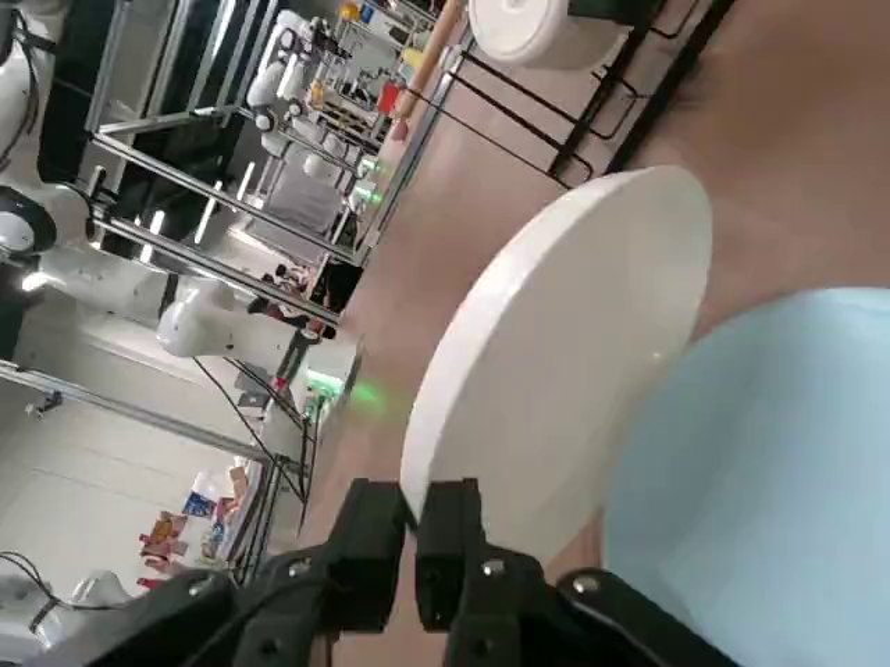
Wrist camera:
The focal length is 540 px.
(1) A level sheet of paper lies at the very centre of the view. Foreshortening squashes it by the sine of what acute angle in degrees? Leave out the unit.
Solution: 17
